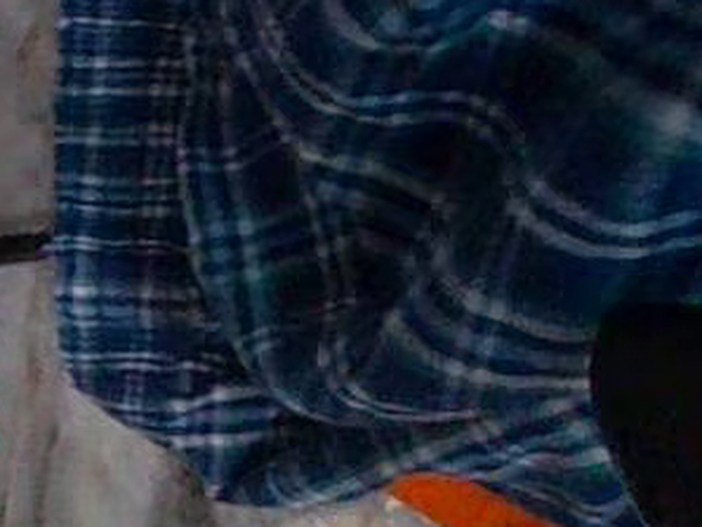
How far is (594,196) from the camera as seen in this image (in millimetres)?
105

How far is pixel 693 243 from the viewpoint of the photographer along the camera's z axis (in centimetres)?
10.6

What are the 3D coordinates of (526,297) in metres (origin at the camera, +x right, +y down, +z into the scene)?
(0.019, 0.004, 0.108)

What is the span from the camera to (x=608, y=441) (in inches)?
3.96

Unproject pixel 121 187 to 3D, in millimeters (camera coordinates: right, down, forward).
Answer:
(-47, -16, 191)

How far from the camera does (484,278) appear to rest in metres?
0.109

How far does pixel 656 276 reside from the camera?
10.9 cm

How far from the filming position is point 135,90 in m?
0.187

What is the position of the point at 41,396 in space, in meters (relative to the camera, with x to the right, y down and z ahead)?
(-0.236, 0.102, 0.699)

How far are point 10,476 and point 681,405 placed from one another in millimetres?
650

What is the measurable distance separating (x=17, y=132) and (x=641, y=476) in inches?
31.56

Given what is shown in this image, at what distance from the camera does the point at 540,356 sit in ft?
0.360

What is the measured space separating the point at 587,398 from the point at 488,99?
3.7 cm

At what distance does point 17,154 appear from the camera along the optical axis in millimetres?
806

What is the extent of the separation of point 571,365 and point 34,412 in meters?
0.644

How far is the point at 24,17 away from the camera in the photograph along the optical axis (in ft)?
2.910
